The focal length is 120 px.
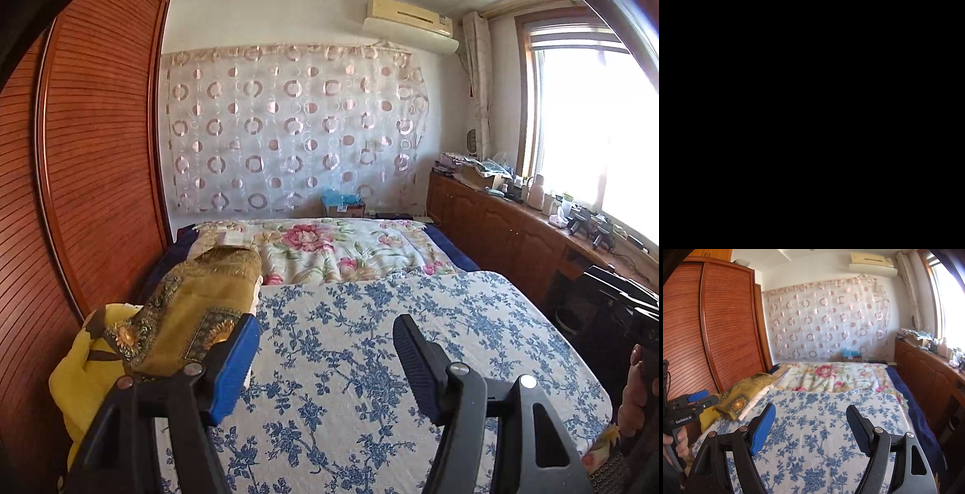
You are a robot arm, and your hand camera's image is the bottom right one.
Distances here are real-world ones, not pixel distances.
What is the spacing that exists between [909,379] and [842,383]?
1.20 metres

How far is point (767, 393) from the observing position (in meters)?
0.52

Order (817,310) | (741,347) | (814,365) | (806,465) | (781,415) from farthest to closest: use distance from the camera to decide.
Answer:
(817,310) → (814,365) → (741,347) → (781,415) → (806,465)

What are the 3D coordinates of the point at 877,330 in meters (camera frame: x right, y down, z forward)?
(1.098, -0.712, 1.752)

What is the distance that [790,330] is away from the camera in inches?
82.93

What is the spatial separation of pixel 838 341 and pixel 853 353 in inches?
13.55

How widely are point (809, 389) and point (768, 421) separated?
0.91 metres

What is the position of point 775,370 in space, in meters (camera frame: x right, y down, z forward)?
(-0.466, -0.014, 1.362)

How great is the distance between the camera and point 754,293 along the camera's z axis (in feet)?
3.47

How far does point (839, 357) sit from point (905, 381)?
1.27 m

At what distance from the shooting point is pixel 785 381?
3.735 ft

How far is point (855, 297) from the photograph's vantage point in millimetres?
1637

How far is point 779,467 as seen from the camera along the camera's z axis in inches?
7.79

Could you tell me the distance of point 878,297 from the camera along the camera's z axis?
1518 mm

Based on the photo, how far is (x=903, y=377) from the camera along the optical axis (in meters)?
1.55

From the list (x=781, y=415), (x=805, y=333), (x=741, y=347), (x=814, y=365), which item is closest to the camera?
(x=781, y=415)

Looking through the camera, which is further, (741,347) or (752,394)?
(741,347)

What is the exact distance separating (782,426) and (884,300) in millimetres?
2264

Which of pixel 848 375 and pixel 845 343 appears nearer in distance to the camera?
pixel 848 375

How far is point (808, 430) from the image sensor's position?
0.30 metres

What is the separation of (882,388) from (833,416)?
2.472 ft

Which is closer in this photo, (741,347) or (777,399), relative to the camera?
(777,399)

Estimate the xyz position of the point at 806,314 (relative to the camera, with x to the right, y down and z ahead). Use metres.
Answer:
(-0.133, -1.007, 1.935)
